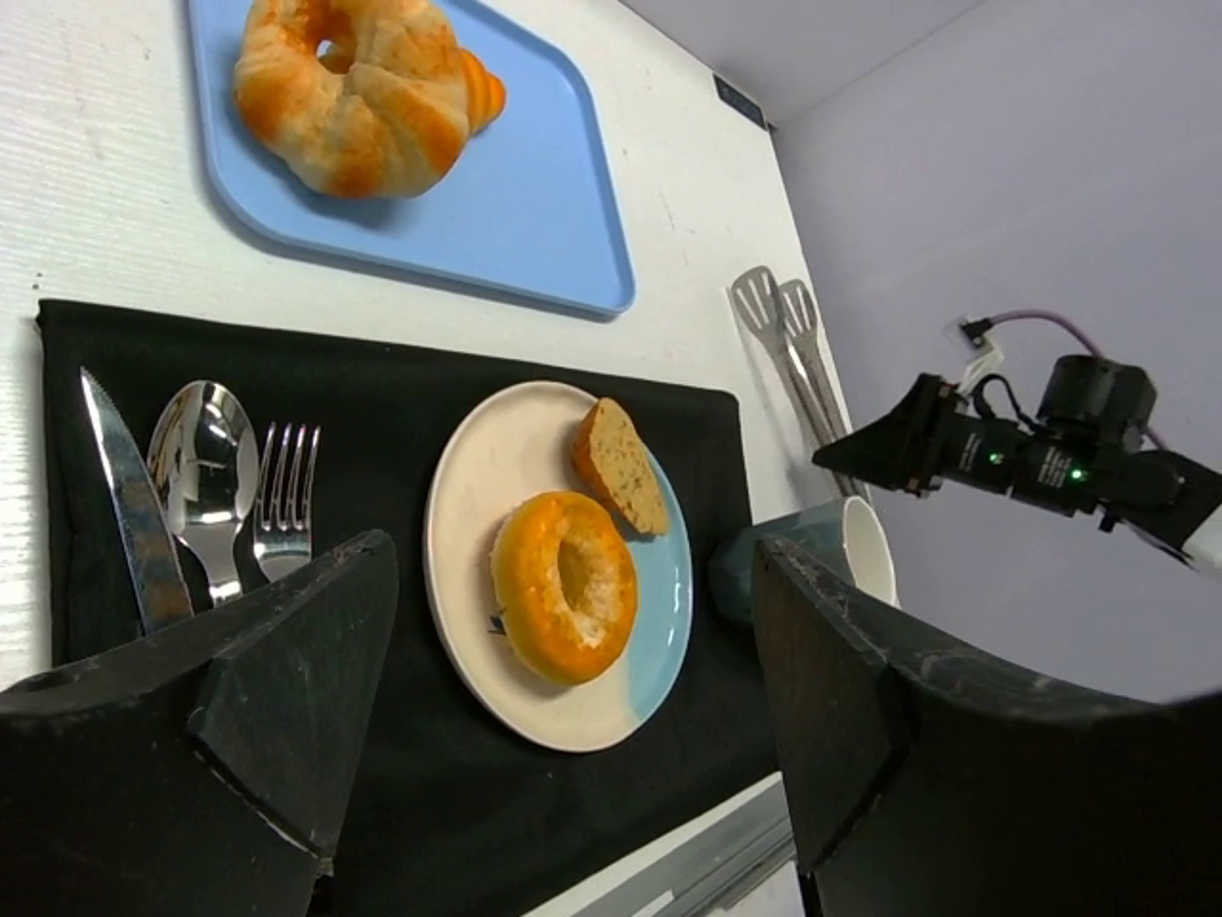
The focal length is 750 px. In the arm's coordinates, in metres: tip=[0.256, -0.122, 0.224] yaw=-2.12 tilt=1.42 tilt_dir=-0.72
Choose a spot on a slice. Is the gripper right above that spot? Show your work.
Slice: at (619, 463)
Going straight down, the gripper lands at: (173, 679)
Gap right in the picture: about 0.203 m
Gap up in the picture: about 0.149 m
Picture right, in the arm's axes = (cos(yaw), sin(yaw)) = (cos(-2.12), sin(-2.12)) = (-0.522, -0.853)
Picture up, in the arm's axes = (-sin(yaw), cos(yaw)) = (0.853, -0.522)
Move = gap right * picture right + gap up * picture up = 0.203 * (-0.522, -0.853) + 0.149 * (0.853, -0.522) = (0.021, -0.251) m
Target = tip + move = (0.256, -0.122) + (0.021, -0.251) = (0.277, -0.373) m
Length of the move = sqrt(0.021^2 + (-0.251)^2) = 0.252 m
Lined up (within 0.02 m)? 0.252 >= 0.02, so no
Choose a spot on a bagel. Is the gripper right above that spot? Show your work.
Bagel: at (564, 583)
Going straight down, the gripper lands at: (173, 679)
Gap right in the picture: about 0.171 m
Gap up in the picture: about 0.069 m
Picture right, in the arm's axes = (cos(yaw), sin(yaw)) = (cos(-2.12), sin(-2.12)) = (-0.522, -0.853)
Picture up, in the arm's axes = (-sin(yaw), cos(yaw)) = (0.853, -0.522)
Move = gap right * picture right + gap up * picture up = 0.171 * (-0.522, -0.853) + 0.069 * (0.853, -0.522) = (-0.030, -0.182) m
Target = tip + move = (0.256, -0.122) + (-0.030, -0.182) = (0.226, -0.304) m
Length of the move = sqrt((-0.030)^2 + (-0.182)^2) = 0.184 m
Lined up (within 0.02 m)? 0.184 >= 0.02, so no
